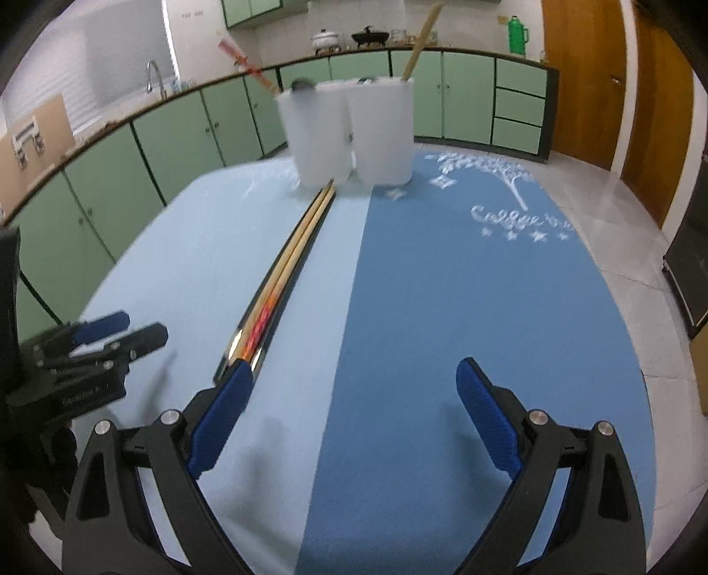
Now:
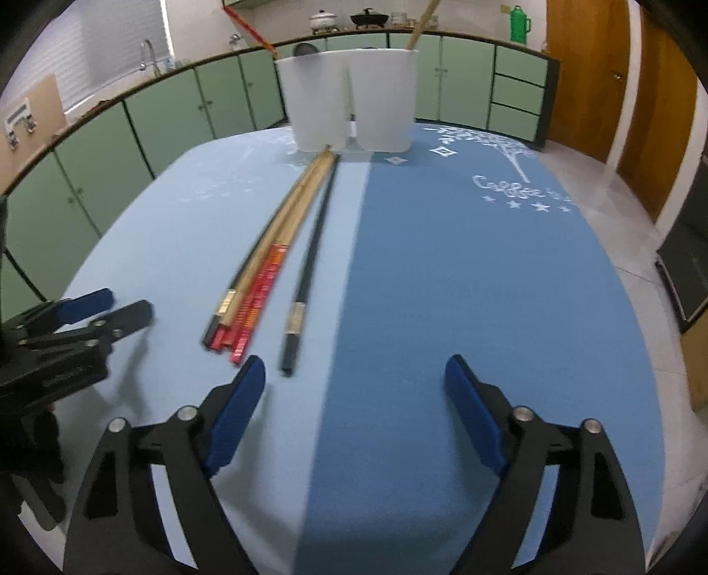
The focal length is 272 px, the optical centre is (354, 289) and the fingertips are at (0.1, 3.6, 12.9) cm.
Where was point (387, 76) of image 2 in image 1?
[384, 110]
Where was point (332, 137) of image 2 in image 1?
[334, 170]
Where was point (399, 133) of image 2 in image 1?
[399, 165]
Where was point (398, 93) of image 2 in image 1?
[396, 126]
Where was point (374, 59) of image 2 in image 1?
[370, 93]
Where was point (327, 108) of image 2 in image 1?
[327, 143]
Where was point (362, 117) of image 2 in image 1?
[362, 152]
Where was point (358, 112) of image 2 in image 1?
[357, 146]
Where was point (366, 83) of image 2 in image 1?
[364, 118]
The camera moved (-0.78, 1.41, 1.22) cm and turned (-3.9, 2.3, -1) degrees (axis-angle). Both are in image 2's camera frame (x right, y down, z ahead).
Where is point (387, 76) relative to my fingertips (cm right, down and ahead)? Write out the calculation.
Match in image 1: (384, 110)
Lens distortion: too large to triangulate
Depth by eye ≈ 20.5 cm
Right of the camera ≈ 3.3 cm
Down from the camera ≈ -21.0 cm
From the fingertips = (right, down, depth) - fingertips = (3.3, -21.0, 20.5) - (0.1, 3.6, 12.9) = (3.2, -24.6, 7.6) cm
Between the fingers? no
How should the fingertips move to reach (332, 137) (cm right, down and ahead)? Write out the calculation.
Match in image 1: (334, 170)
Lens distortion: too large to triangulate
Depth by eye ≈ 27.7 cm
Right of the camera ≈ -2.5 cm
Down from the camera ≈ -17.5 cm
From the fingertips = (right, down, depth) - fingertips = (-2.5, -17.5, 27.7) - (0.1, 3.6, 12.9) = (-2.6, -21.1, 14.8) cm
Between the fingers? no
